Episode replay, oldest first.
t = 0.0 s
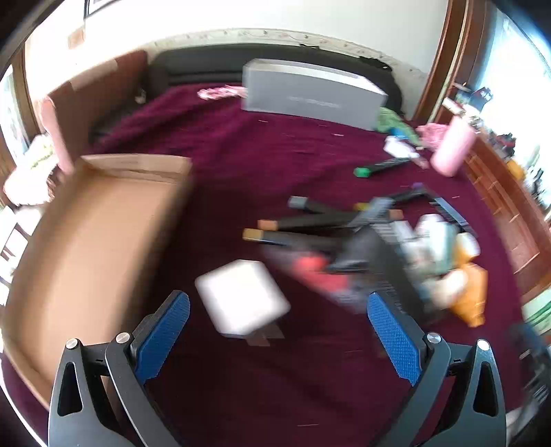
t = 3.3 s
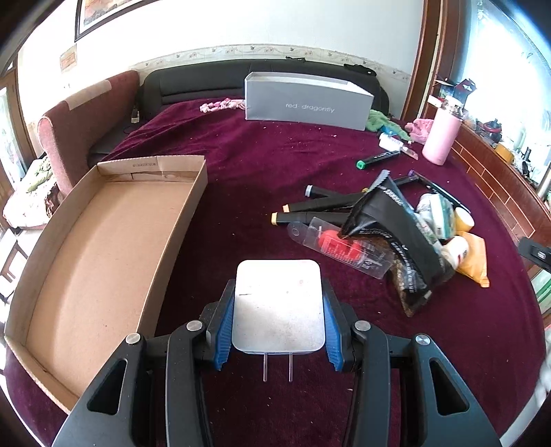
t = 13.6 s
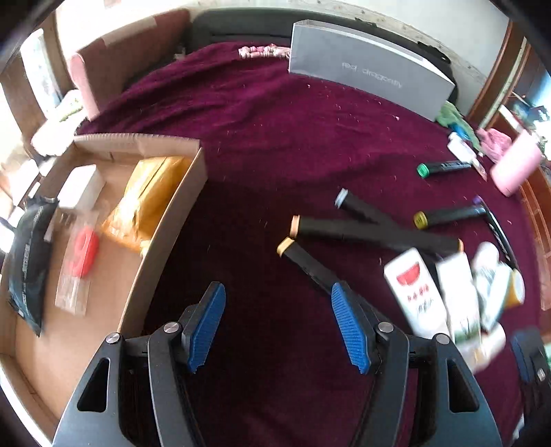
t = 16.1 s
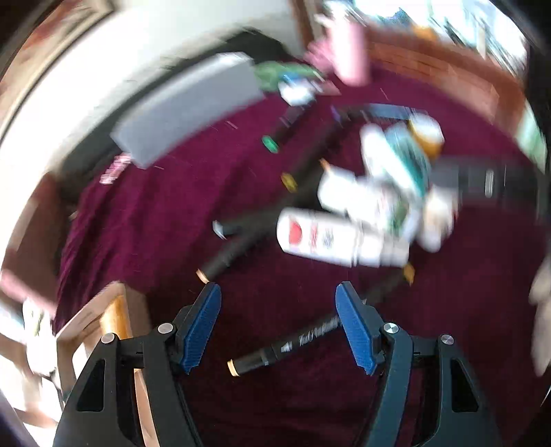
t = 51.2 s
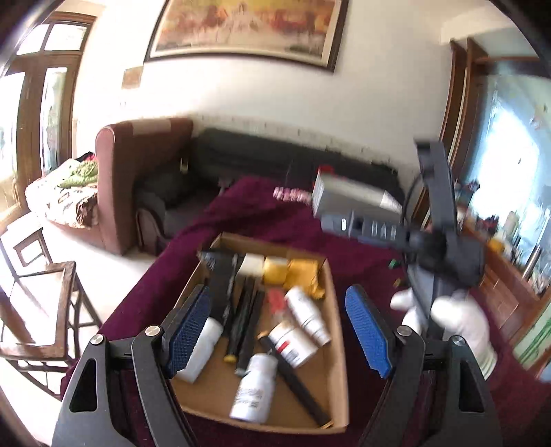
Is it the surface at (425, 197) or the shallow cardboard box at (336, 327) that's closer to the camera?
The shallow cardboard box at (336, 327)

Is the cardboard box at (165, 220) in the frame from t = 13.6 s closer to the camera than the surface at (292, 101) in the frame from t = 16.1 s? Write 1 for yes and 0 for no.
1

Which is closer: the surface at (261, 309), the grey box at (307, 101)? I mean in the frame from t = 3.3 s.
The surface at (261, 309)

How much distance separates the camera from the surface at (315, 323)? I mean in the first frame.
Approx. 16.2 cm

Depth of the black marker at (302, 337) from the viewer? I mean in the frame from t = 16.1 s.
Approx. 13.4 cm

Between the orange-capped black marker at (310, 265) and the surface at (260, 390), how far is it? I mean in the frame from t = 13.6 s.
Approx. 8.7 cm

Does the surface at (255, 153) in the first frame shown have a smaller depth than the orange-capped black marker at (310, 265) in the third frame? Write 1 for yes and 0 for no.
0

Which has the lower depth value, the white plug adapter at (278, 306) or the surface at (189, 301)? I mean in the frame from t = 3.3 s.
The white plug adapter at (278, 306)

